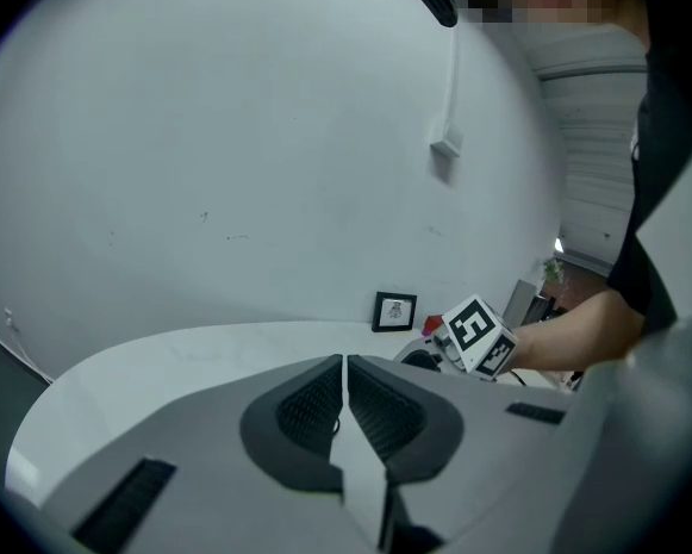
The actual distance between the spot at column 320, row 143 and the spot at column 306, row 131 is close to 3.9 centimeters.
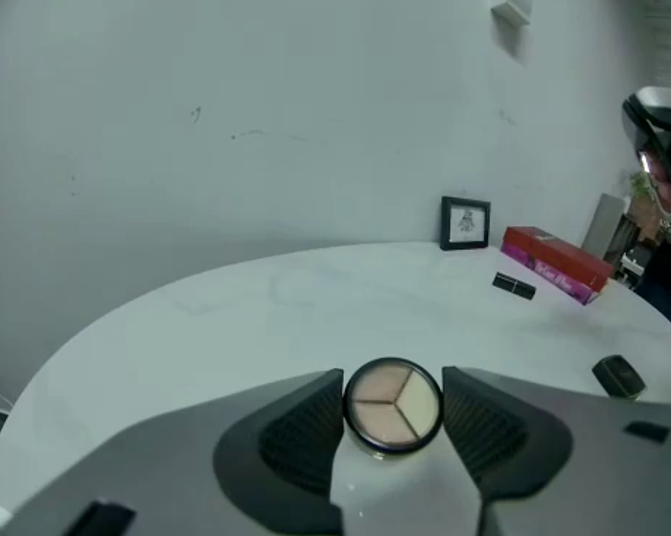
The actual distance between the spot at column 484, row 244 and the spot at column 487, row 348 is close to 35.6 centimeters.
